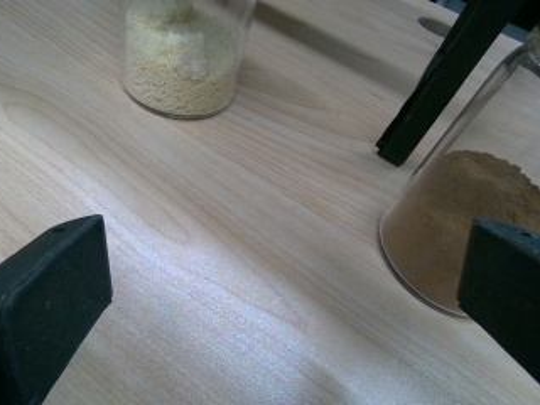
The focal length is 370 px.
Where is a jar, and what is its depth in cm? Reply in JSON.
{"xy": [184, 34], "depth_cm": 15.1}
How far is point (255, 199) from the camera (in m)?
0.155
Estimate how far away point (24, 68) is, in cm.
17.6
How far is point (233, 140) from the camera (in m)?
0.177
